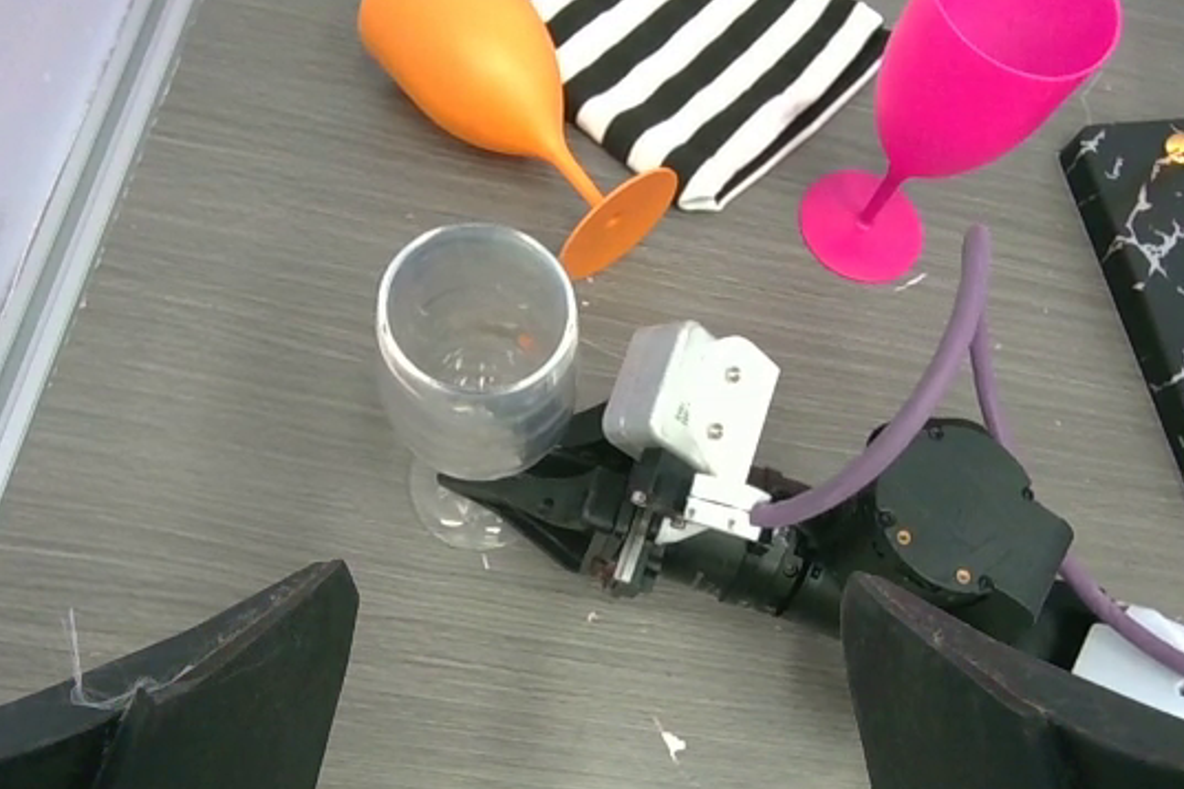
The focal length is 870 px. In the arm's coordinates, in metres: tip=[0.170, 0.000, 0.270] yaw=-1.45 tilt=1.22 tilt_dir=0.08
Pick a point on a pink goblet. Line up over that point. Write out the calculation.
Pink goblet: pixel (1002, 31)
Going straight down, the gripper lands at: (526, 707)
Offset right in the image ≈ 0.196 m
Offset up in the image ≈ 0.290 m
Image right, in the arm's axes = (cos(yaw), sin(yaw)) = (cos(-1.45), sin(-1.45)) = (0.121, -0.993)
Image up, in the arm's axes = (-sin(yaw), cos(yaw)) = (0.993, 0.121)
Move = offset right · image right + offset up · image up = 0.196 · (0.121, -0.993) + 0.290 · (0.993, 0.121) = (0.312, -0.160) m
New position = tip + move = (0.170, 0.000) + (0.312, -0.160) = (0.482, -0.160) m
Length of the move = √(0.312² + (-0.160)²) = 0.351 m
Lined up already (within 0.02 m)? 0.351 ≥ 0.02, so no
